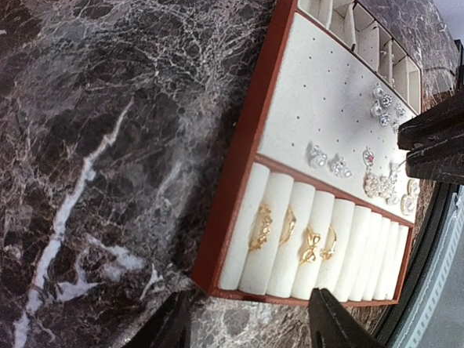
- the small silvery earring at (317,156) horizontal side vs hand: Right.
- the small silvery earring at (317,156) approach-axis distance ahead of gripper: 0.056 metres.
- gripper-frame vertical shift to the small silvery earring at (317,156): 0.037 metres up.
